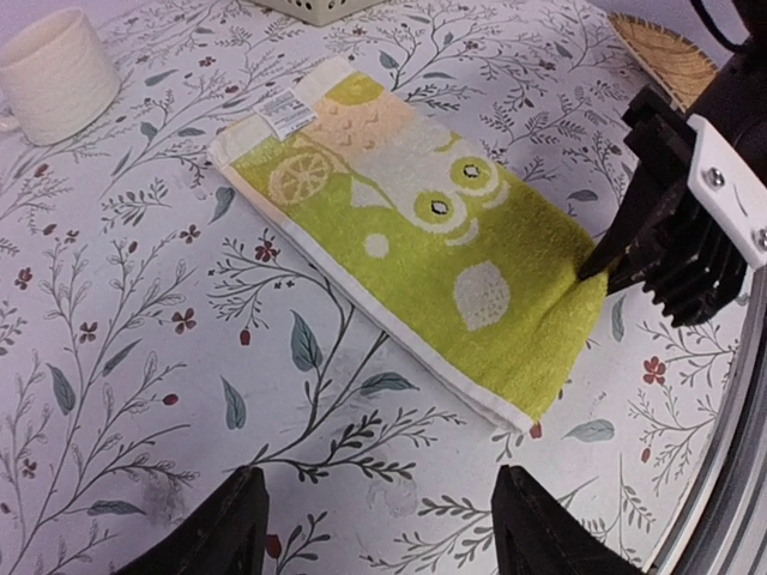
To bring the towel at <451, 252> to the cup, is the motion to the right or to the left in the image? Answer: Left.
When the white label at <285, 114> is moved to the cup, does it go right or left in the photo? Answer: Left.
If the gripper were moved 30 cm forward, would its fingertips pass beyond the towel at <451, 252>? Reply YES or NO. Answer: YES.
